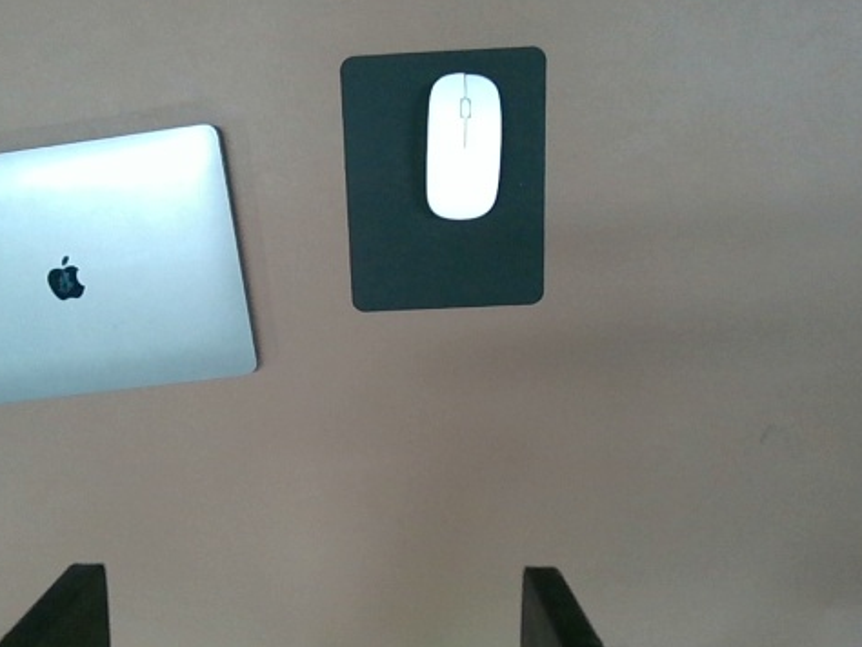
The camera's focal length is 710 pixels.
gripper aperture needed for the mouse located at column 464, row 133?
roughly 6 cm
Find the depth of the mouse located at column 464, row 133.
Maybe 55 cm.
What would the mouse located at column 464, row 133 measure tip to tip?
About 11 cm, I think.
